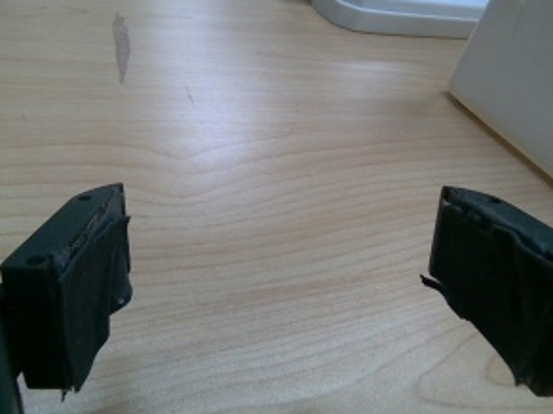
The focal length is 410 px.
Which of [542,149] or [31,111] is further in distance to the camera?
[542,149]

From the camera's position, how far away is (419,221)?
22.4 cm

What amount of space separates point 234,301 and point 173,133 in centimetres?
11.1

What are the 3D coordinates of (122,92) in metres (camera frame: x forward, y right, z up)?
(0.247, -0.095, 0.071)

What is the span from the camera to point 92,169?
0.637 ft

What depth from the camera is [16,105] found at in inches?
8.46

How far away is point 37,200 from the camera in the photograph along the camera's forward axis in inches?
6.82

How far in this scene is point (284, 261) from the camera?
18.2 cm

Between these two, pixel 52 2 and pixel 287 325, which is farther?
pixel 52 2

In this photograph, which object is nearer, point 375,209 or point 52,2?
point 375,209

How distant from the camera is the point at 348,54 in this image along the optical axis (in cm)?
36.8

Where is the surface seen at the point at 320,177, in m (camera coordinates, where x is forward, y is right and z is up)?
(0.230, 0.023, 0.016)

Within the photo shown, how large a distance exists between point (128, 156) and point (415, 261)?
151 millimetres

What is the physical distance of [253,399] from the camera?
5.39 inches

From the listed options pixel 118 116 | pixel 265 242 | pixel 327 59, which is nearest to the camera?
pixel 265 242

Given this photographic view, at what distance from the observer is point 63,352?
0.215 feet

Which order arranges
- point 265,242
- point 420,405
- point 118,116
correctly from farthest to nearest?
point 118,116 > point 265,242 > point 420,405

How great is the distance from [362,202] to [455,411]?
0.105m

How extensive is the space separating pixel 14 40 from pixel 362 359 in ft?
0.946

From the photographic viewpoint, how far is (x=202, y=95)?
0.866ft

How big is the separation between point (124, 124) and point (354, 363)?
0.169m

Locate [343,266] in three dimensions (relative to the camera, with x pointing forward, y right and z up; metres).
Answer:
(0.188, 0.029, -0.027)
